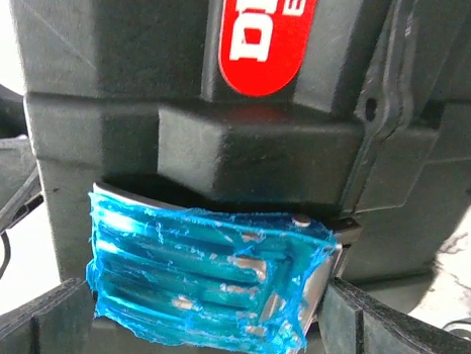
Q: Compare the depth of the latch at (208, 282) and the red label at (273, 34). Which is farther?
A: The latch, by depth.
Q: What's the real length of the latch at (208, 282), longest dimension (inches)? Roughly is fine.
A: Roughly 3 inches at its longest.
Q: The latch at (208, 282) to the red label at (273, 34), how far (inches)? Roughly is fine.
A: It's about 3 inches.
